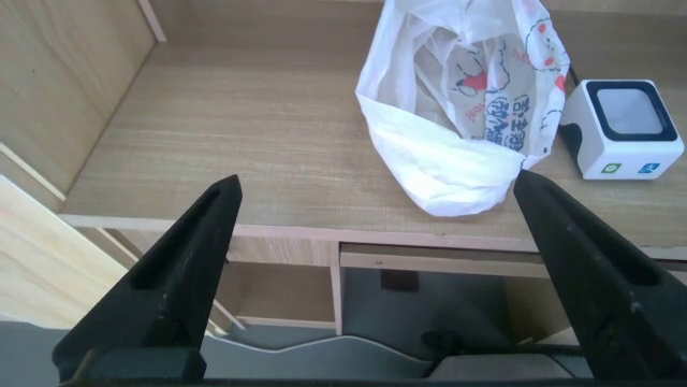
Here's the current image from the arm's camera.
<question>Where in the image can you see the bag?</question>
<answer>column 462, row 109</answer>
<question>Let me check the distance from the surface at column 546, row 244 to the surface at column 598, row 44. I need it in mm.</question>
<answer>Estimated: 664 mm.</answer>
<question>Give the depth of the surface at column 53, row 329 relative to the camera. I need it in mm.</question>
<answer>Around 1015 mm.</answer>
<question>Locate the scanner and estimate the distance from the camera (mm).</question>
<answer>column 623, row 127, 397 mm</answer>
